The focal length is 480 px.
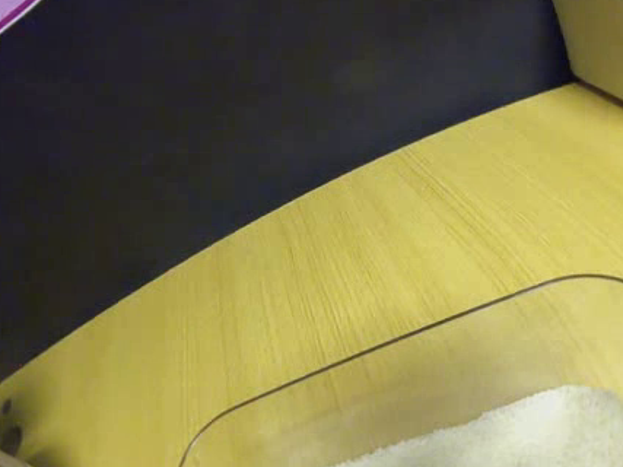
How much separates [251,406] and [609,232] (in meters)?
0.316

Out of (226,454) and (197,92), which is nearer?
(226,454)

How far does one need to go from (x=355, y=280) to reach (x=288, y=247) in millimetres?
101

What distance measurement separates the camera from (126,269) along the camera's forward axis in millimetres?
474

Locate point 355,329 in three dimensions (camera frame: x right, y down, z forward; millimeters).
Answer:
(33, 81, 344)

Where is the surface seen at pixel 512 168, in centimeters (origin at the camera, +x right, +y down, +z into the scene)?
(18.7, -7.8, 41.5)

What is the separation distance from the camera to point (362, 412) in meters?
0.284

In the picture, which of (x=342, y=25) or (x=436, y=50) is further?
(x=436, y=50)

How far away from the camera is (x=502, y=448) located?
202 millimetres

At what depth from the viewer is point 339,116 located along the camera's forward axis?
0.439 meters

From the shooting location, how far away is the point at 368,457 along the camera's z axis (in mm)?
228

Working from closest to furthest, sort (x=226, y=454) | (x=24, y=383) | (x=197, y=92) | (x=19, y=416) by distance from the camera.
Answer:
(x=226, y=454), (x=197, y=92), (x=19, y=416), (x=24, y=383)

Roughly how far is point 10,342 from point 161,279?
8.35 inches

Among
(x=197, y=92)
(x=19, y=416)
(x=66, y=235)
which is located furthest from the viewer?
(x=19, y=416)

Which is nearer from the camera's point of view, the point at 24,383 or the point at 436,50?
the point at 436,50

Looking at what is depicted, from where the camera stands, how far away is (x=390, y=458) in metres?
0.222

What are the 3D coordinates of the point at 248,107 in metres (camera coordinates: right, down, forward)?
(-0.054, -0.128, 0.397)

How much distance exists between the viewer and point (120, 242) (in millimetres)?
446

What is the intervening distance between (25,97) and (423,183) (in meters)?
0.363

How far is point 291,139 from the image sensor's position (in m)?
0.440

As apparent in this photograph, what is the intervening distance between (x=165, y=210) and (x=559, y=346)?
36.6cm

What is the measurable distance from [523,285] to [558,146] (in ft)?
0.661

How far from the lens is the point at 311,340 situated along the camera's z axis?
1.164 ft
